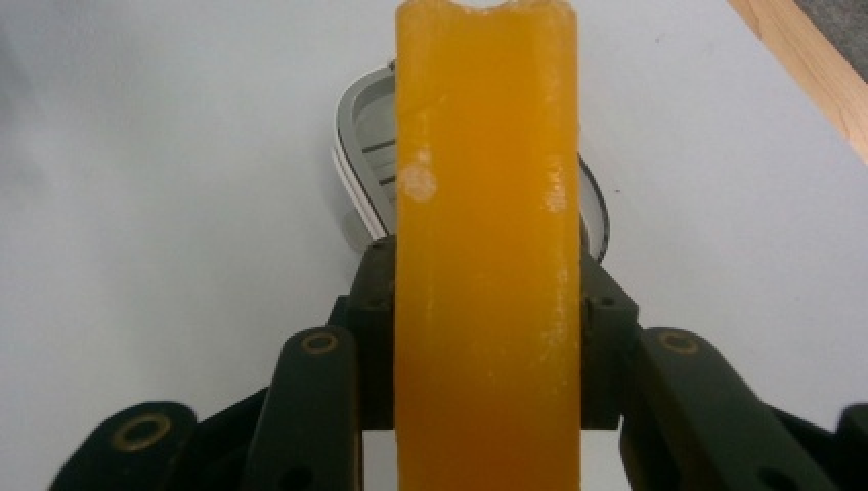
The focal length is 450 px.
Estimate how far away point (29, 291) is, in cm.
21.5
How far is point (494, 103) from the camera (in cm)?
7.3
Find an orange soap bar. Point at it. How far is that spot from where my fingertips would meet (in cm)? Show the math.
Where the fingertips would meet: at (468, 271), depth: about 11.2 cm
Orange soap bar: at (486, 103), depth: about 7.3 cm
Forward = object depth - fingertip depth = 7.3 - 11.2 = -3.9 cm
Right of the fingertips: about 0.0 cm
Down from the fingertips: about -3.0 cm
Total distance = sqrt(forward^2 + right^2 + down^2) = sqrt((-3.9)^2 + 0.0^2 + (-3.0)^2) = 4.9 cm
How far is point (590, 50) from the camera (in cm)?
25.3
